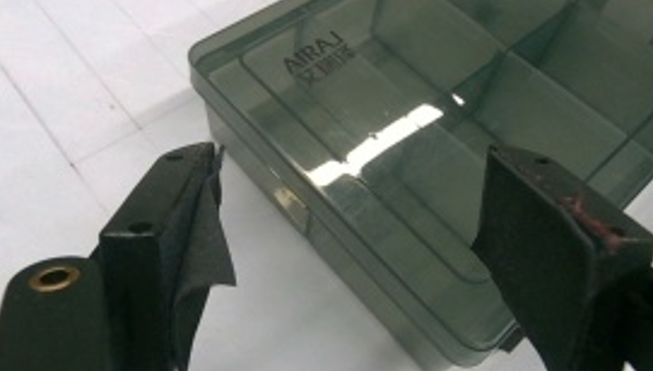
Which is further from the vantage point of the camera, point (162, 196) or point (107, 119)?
point (107, 119)

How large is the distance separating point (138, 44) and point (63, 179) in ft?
0.42

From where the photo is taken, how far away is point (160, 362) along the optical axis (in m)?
0.07

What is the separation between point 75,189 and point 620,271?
0.22 m

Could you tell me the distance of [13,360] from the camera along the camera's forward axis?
54 millimetres

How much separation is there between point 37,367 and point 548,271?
2.82 inches

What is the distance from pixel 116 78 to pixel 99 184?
0.291 ft

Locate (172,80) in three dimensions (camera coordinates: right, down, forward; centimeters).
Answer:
(-9.8, -6.6, 32.4)

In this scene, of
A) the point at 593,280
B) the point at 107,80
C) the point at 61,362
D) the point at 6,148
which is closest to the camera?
the point at 61,362

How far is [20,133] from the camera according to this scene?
0.24 metres

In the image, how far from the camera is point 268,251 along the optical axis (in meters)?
0.26

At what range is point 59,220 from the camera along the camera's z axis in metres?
0.22

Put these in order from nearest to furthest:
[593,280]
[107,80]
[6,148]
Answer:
[593,280]
[6,148]
[107,80]

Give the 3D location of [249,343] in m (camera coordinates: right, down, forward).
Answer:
(-0.033, 0.067, 0.223)

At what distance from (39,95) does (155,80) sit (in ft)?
0.24

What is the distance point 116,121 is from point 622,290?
0.845 ft

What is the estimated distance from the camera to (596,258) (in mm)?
74

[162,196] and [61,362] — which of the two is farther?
[162,196]

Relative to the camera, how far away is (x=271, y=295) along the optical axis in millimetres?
244

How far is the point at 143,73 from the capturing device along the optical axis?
12.36 inches

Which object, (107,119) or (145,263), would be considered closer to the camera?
(145,263)

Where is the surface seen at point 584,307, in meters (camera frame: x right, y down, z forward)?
(0.036, 0.017, 0.076)

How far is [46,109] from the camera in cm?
25.5
